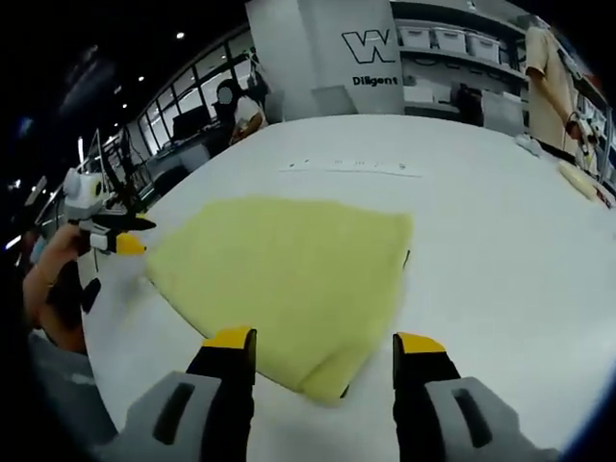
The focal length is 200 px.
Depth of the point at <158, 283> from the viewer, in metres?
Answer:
0.228
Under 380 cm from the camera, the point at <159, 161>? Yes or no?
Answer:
yes
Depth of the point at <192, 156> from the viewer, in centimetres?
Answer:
176.6
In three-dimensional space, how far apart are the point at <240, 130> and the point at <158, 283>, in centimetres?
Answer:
186.7
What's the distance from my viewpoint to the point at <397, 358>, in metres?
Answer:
0.081
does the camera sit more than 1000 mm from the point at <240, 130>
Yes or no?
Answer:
yes
